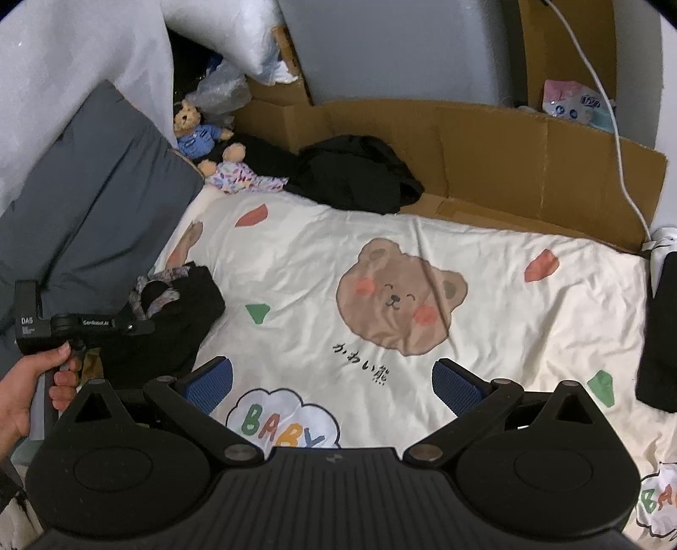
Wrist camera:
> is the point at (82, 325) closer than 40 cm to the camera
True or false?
true
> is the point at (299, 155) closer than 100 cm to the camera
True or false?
true
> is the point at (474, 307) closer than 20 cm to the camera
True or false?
false
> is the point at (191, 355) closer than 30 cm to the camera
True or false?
false
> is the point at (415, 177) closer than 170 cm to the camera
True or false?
true
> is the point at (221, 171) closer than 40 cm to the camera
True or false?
false
